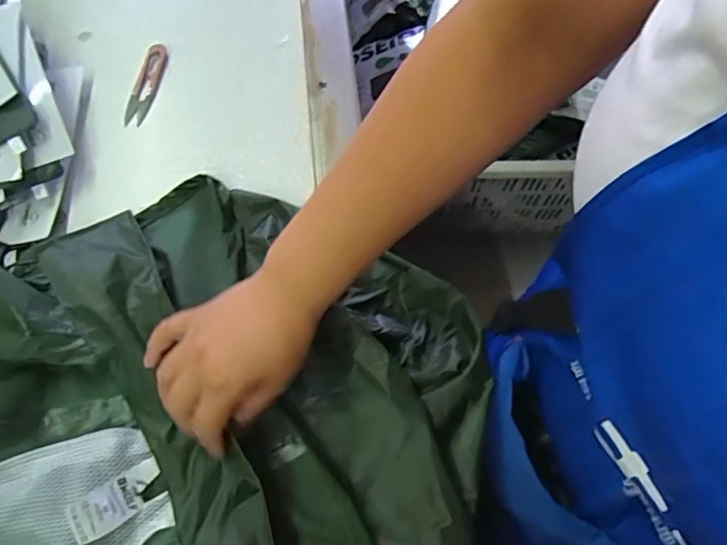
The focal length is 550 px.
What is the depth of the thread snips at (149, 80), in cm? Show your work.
Edge pixels: (160, 43), (129, 126)
Real size ≈ 9.2 cm
Size in pixels = sqrt((160 - 129)^2 + (126 - 43)^2) = 89 px
Depth = focal length * real size / size in pixels = 550 * 9.2 / 89 = 56.9 cm
